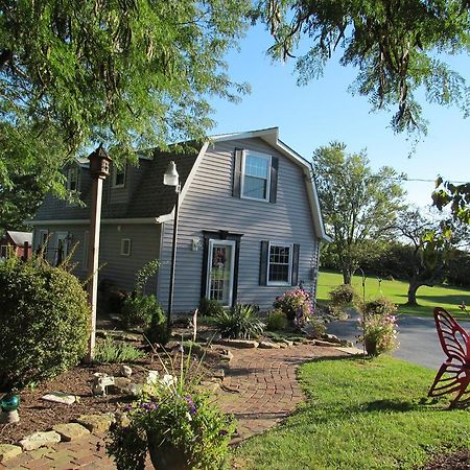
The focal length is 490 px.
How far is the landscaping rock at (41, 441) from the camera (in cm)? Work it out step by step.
Edges: (20, 446), (59, 434)
True size ≈ 33.6 cm
Apparent size = sqrt((59 - 20)^2 + (446 - 434)^2) = 41 px
Depth = focal length * true size / apparent size = 490 * 33.6 / 41 = 401.6 cm
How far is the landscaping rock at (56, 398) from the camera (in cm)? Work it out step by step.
Edges: (42, 395), (75, 401)
True size ≈ 34.8 cm
Apparent size = sqrt((75 - 42)^2 + (401 - 395)^2) = 34 px
Depth = focal length * true size / apparent size = 490 * 34.8 / 34 = 501.5 cm
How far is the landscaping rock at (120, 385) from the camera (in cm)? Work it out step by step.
Edges: (107, 393), (130, 380)
True size ≈ 30.0 cm
Apparent size = sqrt((130 - 107)^2 + (393 - 380)^2) = 26 px
Depth = focal length * true size / apparent size = 490 * 30.0 / 26 = 565.4 cm
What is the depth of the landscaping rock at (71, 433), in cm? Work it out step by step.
Edges: (52, 428), (90, 433)
True size ≈ 33.2 cm
Apparent size = sqrt((90 - 52)^2 + (433 - 428)^2) = 38 px
Depth = focal length * true size / apparent size = 490 * 33.2 / 38 = 428.1 cm
